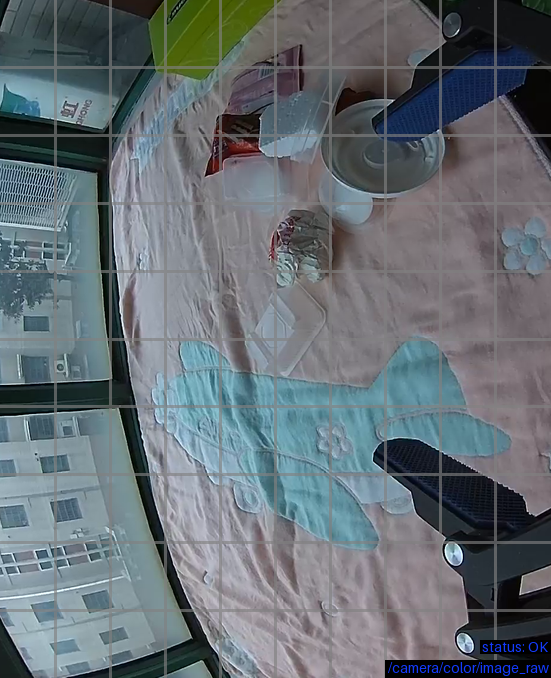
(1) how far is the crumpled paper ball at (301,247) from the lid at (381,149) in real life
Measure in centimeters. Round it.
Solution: Roughly 10 centimetres.
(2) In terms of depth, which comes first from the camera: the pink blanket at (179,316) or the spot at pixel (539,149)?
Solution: The spot at pixel (539,149).
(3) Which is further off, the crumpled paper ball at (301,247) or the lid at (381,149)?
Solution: The crumpled paper ball.
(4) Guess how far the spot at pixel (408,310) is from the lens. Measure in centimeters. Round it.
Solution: Roughly 27 centimetres.
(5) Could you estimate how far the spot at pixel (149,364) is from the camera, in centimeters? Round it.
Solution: Roughly 62 centimetres.
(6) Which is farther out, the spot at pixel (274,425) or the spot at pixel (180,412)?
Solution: The spot at pixel (180,412).
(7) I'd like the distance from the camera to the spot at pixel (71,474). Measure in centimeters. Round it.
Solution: Roughly 60 centimetres.
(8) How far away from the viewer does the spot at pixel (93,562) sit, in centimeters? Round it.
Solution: Roughly 56 centimetres.
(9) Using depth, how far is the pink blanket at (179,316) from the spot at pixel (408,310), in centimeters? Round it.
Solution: Roughly 36 centimetres.
